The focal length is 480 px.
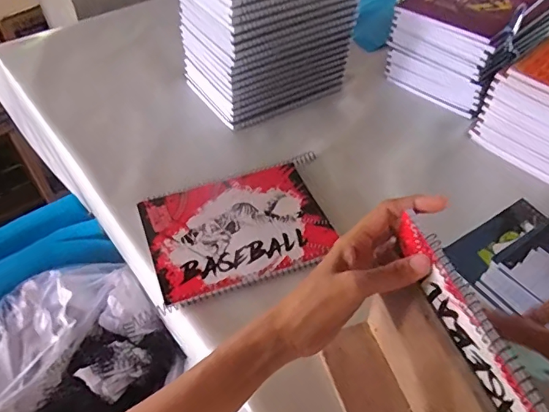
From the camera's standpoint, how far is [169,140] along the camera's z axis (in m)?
0.629

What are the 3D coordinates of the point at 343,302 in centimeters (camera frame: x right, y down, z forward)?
(4.8, 6.7, 33.2)

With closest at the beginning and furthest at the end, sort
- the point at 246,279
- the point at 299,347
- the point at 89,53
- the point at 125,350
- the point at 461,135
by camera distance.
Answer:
the point at 299,347 → the point at 246,279 → the point at 125,350 → the point at 461,135 → the point at 89,53

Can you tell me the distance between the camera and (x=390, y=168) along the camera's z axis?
2.001ft

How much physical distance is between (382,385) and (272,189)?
0.254 metres

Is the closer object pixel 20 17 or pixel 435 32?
pixel 435 32

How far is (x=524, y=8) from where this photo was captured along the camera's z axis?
0.632 metres

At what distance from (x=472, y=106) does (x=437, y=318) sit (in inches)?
16.49

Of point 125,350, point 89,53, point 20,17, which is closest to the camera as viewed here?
point 125,350

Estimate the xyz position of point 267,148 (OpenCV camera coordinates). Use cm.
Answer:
(-0.9, -7.5, 63.0)

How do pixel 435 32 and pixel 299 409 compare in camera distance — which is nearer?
pixel 299 409

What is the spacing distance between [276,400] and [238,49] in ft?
1.272

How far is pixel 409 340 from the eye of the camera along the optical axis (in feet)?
1.220

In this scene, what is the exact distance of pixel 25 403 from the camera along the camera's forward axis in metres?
0.529

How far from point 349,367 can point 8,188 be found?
1.463 m

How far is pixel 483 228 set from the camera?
534 mm

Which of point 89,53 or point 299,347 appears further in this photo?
point 89,53

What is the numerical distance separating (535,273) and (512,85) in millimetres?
254

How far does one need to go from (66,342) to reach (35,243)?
139 millimetres

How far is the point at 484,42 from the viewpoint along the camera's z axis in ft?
1.989

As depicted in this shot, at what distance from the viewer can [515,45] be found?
619 mm

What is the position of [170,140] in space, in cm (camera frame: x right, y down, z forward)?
(-13.7, -8.6, 63.0)

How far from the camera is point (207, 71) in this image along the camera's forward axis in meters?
0.733
